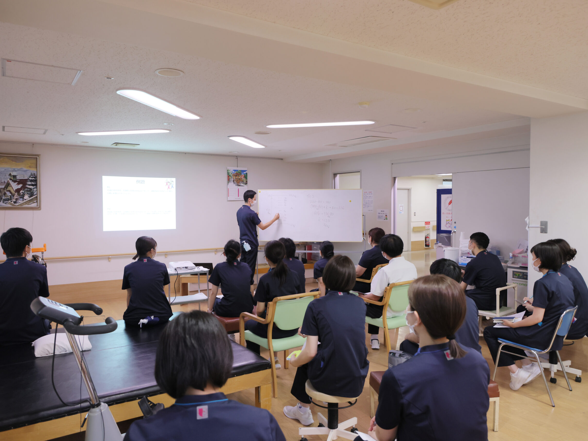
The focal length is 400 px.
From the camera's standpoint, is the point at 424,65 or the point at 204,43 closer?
the point at 204,43

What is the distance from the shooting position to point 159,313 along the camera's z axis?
3.56 metres

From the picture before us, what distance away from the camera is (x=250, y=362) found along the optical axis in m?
2.73

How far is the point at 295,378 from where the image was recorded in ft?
9.00

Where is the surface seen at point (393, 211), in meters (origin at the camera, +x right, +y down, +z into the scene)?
(1.78, -0.16, 7.24)

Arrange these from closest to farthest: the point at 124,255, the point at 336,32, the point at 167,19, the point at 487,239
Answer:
the point at 167,19 < the point at 336,32 < the point at 487,239 < the point at 124,255

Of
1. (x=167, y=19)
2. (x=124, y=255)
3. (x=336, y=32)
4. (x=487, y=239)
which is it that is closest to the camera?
(x=167, y=19)

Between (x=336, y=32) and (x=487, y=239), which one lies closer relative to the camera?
(x=336, y=32)

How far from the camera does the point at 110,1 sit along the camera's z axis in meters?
1.65

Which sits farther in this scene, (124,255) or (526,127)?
(124,255)

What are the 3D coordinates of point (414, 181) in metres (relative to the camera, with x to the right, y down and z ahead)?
(3.19, -1.03, 10.73)

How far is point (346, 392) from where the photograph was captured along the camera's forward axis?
88.4 inches

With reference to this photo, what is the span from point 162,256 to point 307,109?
4.38 meters

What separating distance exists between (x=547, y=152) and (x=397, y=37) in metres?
2.58

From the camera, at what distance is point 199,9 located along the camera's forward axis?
186 centimetres

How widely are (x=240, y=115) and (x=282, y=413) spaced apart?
2906 mm

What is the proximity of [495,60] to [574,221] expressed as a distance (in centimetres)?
206

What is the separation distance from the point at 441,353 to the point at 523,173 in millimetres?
4925

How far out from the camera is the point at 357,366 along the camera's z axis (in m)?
2.25

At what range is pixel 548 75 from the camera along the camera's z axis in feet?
9.45

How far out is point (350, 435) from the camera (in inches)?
97.1

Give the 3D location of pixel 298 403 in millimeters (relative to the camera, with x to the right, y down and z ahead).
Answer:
(31, 1334, 2928)

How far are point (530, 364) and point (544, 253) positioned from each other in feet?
3.47
